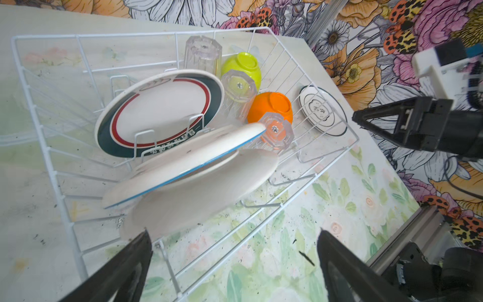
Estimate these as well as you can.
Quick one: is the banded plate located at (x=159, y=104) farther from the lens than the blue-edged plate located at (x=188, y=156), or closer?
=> farther
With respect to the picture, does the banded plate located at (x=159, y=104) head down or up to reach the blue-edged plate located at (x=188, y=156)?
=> down
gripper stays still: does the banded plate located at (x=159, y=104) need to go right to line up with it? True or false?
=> True.
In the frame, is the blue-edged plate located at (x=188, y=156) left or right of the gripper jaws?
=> left
